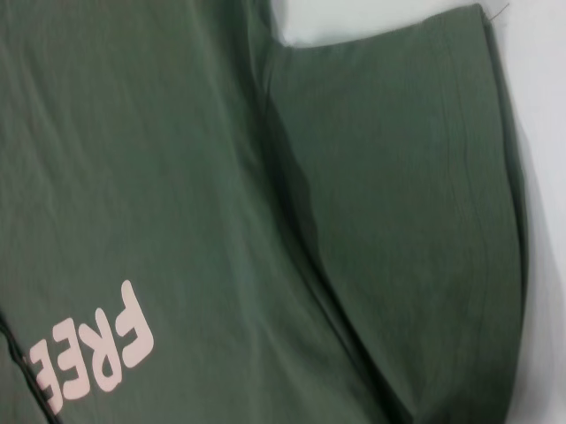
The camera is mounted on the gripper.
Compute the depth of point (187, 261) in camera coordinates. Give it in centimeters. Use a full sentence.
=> Measured from the camera, point (187, 261) is 28.9 centimeters away.
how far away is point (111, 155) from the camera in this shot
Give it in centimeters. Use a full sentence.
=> From the viewpoint of this photo, point (111, 155) is 33.2 centimeters away.
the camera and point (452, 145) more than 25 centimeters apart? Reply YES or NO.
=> NO.
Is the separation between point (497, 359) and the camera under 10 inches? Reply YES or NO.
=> YES.
